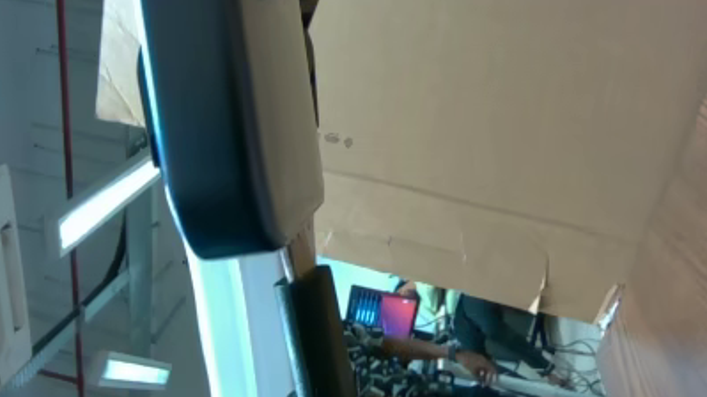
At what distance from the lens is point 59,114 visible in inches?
137.05

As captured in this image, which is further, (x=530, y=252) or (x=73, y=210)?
(x=73, y=210)

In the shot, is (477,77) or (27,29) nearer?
(477,77)

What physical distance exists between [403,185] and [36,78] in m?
3.289

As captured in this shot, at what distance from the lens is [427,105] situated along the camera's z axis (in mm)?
786

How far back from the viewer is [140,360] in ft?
11.676

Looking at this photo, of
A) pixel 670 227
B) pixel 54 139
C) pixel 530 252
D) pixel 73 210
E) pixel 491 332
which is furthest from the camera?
pixel 54 139

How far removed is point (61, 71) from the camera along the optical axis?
3.384 m

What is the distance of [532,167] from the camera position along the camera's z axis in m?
0.796

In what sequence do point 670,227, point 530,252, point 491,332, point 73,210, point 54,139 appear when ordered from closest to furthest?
1. point 670,227
2. point 530,252
3. point 73,210
4. point 491,332
5. point 54,139

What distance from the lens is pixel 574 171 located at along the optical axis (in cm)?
79.0

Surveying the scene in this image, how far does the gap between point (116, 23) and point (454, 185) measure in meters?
0.539

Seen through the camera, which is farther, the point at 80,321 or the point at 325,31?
the point at 80,321

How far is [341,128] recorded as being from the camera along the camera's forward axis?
32.08 inches

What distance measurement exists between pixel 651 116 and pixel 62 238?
2.772 metres

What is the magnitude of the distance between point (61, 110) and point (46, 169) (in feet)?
1.241

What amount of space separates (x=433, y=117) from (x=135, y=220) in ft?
10.938

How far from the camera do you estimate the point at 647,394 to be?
691 mm

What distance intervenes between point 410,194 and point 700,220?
1.196ft

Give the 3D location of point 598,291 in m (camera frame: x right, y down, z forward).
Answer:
(0.361, 0.137, 0.843)

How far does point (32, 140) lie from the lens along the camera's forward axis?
3.452 meters

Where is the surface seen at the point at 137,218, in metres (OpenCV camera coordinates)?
(-1.411, 0.135, 3.746)

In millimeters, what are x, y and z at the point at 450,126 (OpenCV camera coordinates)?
(134, -98, 791)
